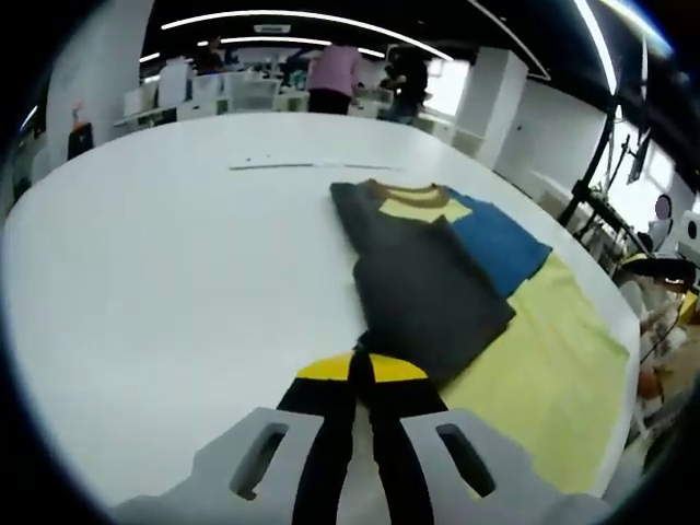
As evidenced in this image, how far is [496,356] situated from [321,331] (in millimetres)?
126

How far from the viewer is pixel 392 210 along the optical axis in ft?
0.84

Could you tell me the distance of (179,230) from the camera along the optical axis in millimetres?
170

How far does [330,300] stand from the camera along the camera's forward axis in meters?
0.15

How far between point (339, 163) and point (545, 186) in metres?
2.03

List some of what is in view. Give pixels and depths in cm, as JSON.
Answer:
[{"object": "thin pale strip", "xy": [317, 165], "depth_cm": 33.1}, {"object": "white round table", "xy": [165, 286], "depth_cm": 12.6}, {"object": "brown-trimmed collar", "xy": [404, 193], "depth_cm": 30.4}]

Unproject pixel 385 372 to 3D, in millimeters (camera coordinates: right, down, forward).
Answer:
(11, 49, 90)

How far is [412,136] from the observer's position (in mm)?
728

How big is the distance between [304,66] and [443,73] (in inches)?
131.39

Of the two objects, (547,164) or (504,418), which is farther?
(547,164)

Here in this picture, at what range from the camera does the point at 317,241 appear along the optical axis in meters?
0.20

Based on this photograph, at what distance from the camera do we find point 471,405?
107 mm

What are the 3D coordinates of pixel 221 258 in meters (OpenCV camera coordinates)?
(-0.109, 0.001, 0.160)

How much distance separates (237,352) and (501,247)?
0.29 m

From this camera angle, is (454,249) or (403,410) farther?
(454,249)

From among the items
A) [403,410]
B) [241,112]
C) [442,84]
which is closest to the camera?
[403,410]

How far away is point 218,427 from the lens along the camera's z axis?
0.08m

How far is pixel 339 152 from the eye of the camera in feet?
1.31
